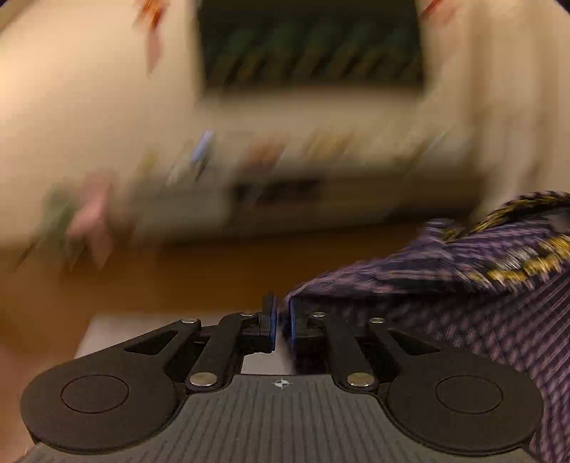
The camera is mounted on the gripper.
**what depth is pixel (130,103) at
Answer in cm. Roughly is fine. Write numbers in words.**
sixty-seven centimetres

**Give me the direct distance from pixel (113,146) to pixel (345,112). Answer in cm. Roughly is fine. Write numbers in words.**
seventy-seven centimetres

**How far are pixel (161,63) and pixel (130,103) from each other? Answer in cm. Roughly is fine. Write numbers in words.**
sixteen centimetres

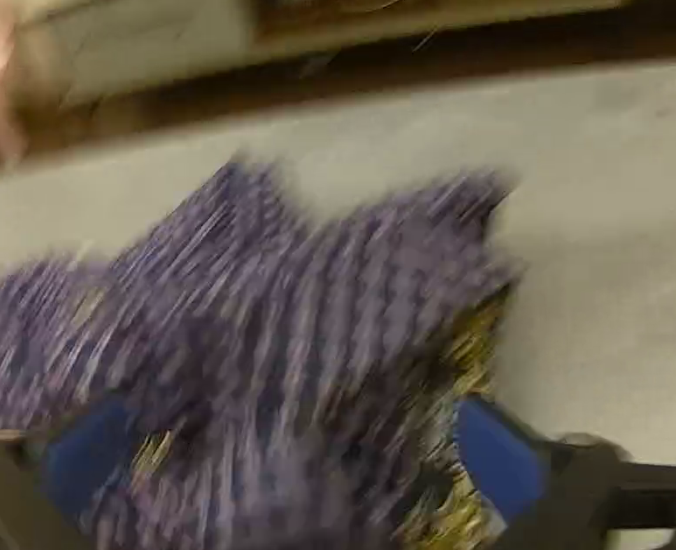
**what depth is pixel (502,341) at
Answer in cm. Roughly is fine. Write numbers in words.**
thirty-four centimetres

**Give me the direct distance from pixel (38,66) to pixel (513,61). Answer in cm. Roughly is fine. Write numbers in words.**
one hundred seventy-one centimetres

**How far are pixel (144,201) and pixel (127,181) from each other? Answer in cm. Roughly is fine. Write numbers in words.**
five centimetres

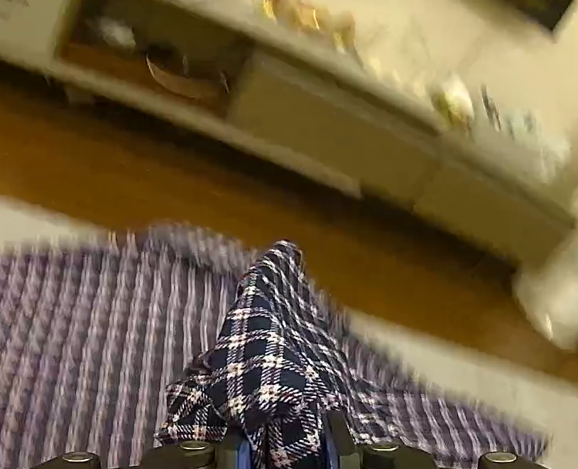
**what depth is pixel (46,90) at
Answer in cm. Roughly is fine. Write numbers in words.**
one hundred fifty-nine centimetres

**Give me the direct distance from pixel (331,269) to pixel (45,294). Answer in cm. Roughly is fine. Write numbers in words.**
one hundred thirteen centimetres

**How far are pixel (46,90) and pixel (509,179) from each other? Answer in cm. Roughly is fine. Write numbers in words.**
one hundred fifty-one centimetres

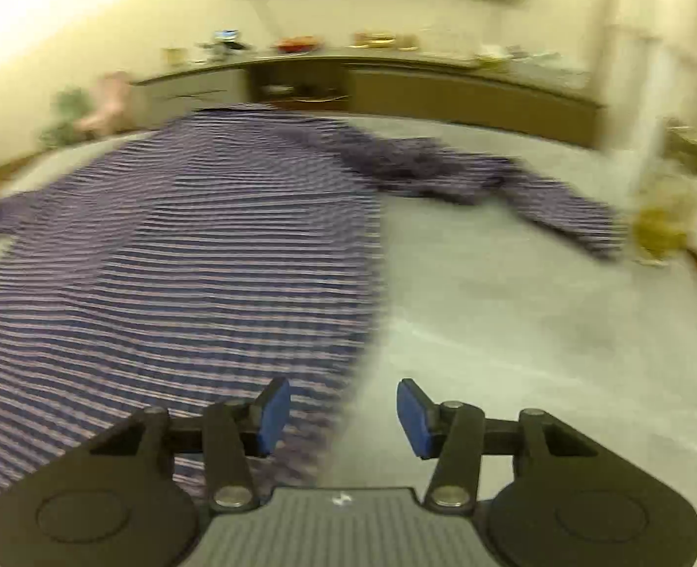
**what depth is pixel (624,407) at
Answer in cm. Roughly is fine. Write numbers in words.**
eighteen centimetres

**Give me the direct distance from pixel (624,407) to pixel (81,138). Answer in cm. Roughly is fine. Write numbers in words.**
two hundred seventy-one centimetres

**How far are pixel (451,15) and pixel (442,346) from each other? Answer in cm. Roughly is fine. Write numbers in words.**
one hundred seventy-three centimetres

